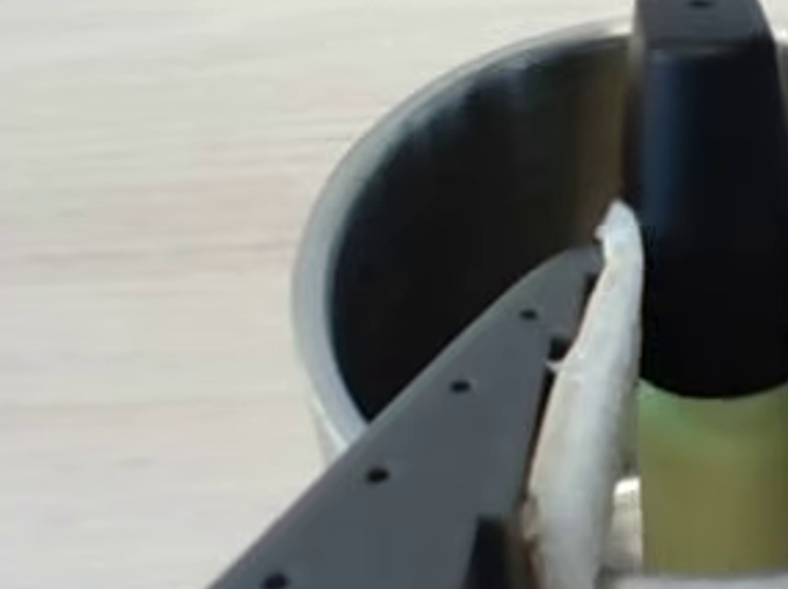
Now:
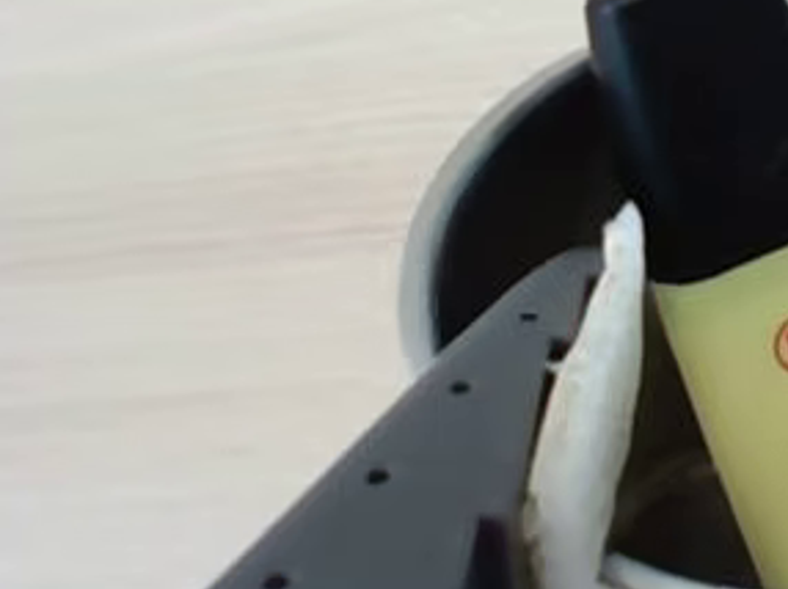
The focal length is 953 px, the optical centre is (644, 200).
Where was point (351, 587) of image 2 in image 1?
on the gripper
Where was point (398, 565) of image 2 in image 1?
on the gripper
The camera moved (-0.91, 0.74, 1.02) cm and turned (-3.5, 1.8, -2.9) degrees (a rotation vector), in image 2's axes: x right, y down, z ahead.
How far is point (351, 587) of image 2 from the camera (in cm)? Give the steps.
Same point in image 1: it moves with the camera, so can't triangulate
Depth by eye ≈ 6.9 cm
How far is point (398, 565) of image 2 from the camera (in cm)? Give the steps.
Same point in image 1: it moves with the camera, so can't triangulate
Depth by eye ≈ 7.1 cm
